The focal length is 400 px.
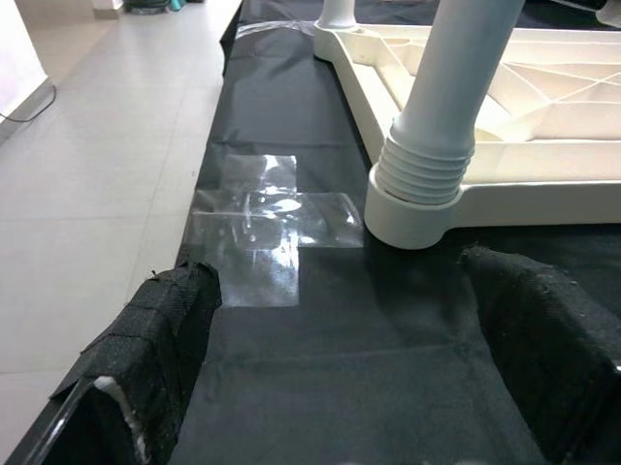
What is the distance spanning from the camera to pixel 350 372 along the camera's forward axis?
0.595ft

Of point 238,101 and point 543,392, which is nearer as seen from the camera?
point 543,392

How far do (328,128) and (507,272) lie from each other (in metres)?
0.292

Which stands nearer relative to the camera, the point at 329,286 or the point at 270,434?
the point at 270,434

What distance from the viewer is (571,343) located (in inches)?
2.58

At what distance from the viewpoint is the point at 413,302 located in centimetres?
21.2

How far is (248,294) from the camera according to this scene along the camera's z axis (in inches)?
8.33

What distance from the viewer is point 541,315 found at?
2.87 inches

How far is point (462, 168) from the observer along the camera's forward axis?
0.666 ft

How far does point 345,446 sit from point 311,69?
1.331 ft

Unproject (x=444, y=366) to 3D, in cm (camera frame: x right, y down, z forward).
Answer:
(6.2, 6.3, 18.5)

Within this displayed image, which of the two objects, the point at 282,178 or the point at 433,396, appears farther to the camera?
the point at 282,178

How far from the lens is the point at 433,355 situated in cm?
18.9

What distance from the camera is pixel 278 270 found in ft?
0.740

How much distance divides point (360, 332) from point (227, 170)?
0.168 meters

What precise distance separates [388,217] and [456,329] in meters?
0.070

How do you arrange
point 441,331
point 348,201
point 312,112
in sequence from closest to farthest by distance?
1. point 441,331
2. point 348,201
3. point 312,112

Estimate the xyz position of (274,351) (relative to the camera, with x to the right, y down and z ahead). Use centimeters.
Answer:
(-1.9, 5.6, 18.7)

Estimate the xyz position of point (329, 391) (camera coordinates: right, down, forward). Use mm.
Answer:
(7, 70, 174)

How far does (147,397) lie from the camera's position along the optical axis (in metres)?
0.065

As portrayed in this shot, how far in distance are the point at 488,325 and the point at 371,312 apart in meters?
0.117

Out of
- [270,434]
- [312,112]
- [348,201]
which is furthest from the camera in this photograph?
[312,112]

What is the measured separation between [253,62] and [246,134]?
17.3 centimetres
